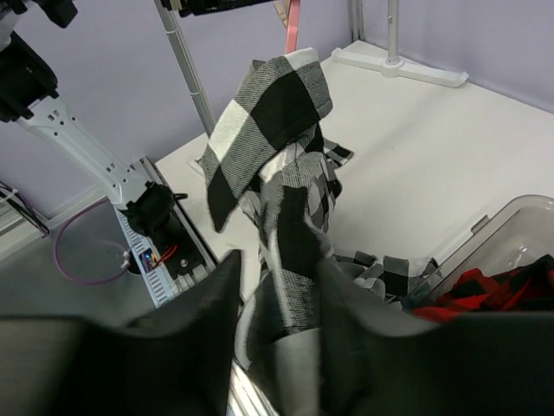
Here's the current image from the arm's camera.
Query: Depth-wise, which is further back, the spot at column 95, row 13 or the spot at column 432, row 287? Answer in a sentence.
Result: The farther one is the spot at column 95, row 13.
Query: Tell me how far into the scene the spot at column 478, row 155 sits, measured from the camera. Tell me briefly.
Result: Estimated at 65.8 cm.
Query: Please compare the spot at column 175, row 51 and the spot at column 262, row 94 and say which is nearer to the camera. Tell me briefly.
Result: Should be the spot at column 262, row 94.
Query: How far does the spot at column 216, row 209 lie from the point of view of this shot? Answer in a sentence.
Result: It's about 21.4 cm away.
Query: what is distance of the spot at column 418, row 293 to the camera
Answer in a sentence.
Result: That's 41.9 cm.
Query: what is distance between the spot at column 175, row 51 and the spot at column 95, row 13
Tell me briefly.
Result: About 32.3 cm apart.
